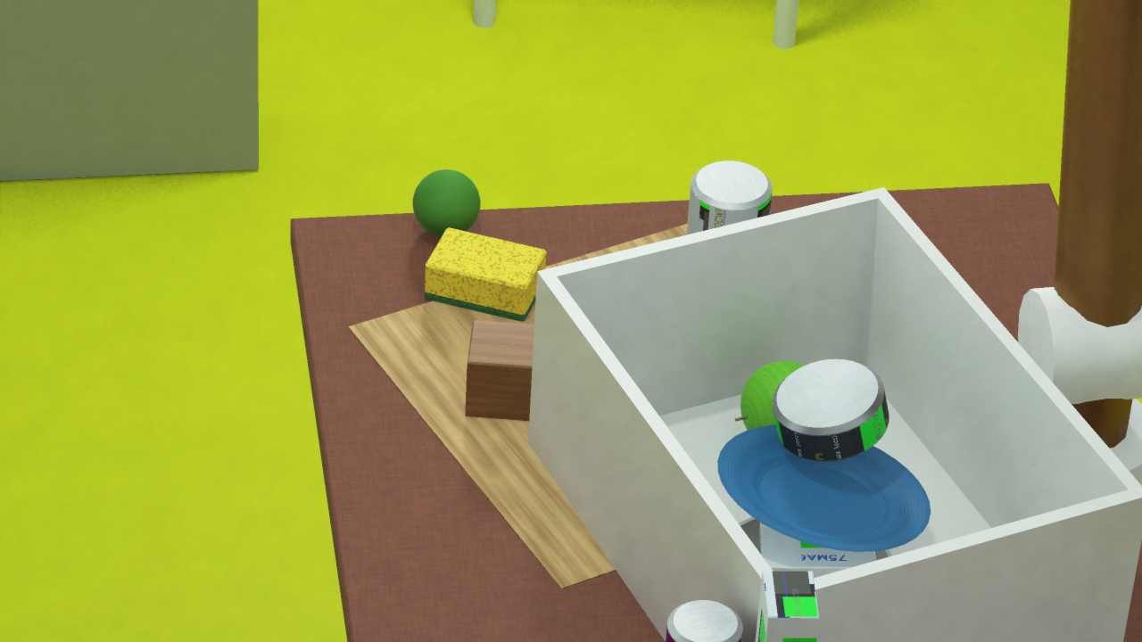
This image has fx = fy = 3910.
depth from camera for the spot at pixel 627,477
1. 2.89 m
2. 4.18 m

1. 2.89 m

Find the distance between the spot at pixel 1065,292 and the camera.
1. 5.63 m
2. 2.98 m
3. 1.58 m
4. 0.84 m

2. 2.98 m

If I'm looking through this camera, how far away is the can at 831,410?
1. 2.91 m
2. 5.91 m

1. 2.91 m

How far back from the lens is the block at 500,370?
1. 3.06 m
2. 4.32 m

1. 3.06 m

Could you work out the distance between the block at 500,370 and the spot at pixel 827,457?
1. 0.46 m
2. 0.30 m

2. 0.30 m

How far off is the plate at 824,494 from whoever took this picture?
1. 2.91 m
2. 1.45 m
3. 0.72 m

1. 2.91 m

